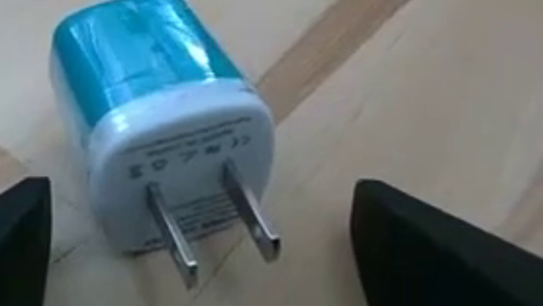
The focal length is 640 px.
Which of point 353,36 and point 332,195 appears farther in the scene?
point 353,36

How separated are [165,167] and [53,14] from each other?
0.079 metres

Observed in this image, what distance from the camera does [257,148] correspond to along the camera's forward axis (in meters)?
0.101

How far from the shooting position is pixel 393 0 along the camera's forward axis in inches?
6.53

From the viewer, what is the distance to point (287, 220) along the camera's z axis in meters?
0.117

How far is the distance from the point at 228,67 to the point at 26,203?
3.7cm

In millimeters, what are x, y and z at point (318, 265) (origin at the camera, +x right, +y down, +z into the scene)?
(7, 18, 111)

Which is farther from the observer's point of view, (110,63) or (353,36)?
(353,36)

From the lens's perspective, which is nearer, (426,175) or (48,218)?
(48,218)

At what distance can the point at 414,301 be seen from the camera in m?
0.092

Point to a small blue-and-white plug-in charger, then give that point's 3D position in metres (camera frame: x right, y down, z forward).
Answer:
[153, 114], at (-0.017, -0.005, 0.088)

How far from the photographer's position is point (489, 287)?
0.254 ft

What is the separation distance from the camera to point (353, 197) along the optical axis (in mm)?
115

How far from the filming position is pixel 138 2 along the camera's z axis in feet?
0.353

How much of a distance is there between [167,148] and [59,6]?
83 millimetres

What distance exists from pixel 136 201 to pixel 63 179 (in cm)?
2.9

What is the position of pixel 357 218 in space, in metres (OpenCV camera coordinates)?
(0.013, 0.010, 0.110)

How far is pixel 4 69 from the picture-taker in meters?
0.137
